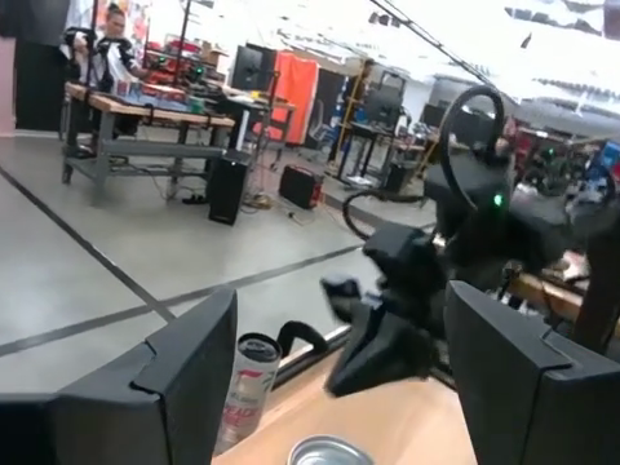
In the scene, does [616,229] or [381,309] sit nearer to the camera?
[381,309]

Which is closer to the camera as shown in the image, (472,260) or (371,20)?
(472,260)

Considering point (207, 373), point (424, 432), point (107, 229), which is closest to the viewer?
point (207, 373)

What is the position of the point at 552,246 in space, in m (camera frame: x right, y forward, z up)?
(0.215, 0.383, -0.012)

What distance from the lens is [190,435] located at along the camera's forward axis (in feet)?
0.24

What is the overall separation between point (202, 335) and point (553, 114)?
19.151ft

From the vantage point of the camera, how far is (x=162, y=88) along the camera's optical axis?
3587 mm

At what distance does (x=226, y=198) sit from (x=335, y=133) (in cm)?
246.1

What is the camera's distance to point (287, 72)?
17.789ft

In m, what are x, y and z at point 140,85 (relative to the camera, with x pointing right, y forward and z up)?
(-1.444, 3.468, 1.244)

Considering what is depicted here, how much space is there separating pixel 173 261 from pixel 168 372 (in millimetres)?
2904

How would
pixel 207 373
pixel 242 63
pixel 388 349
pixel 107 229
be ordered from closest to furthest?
pixel 207 373 < pixel 388 349 < pixel 107 229 < pixel 242 63

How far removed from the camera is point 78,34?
13.132 ft

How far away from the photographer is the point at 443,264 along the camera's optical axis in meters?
0.34

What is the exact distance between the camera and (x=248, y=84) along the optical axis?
15.107 ft

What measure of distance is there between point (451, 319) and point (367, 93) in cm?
583.5

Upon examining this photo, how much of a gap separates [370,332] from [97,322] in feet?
6.54

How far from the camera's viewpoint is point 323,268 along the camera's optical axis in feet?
11.45

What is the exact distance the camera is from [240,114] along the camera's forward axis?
4267 mm

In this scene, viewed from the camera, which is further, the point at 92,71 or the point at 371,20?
the point at 371,20

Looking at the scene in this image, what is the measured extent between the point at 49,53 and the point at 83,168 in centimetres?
195.8

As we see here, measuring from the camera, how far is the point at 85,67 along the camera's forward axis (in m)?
3.39

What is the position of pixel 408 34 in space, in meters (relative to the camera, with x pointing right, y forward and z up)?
(1.229, 5.311, 2.485)
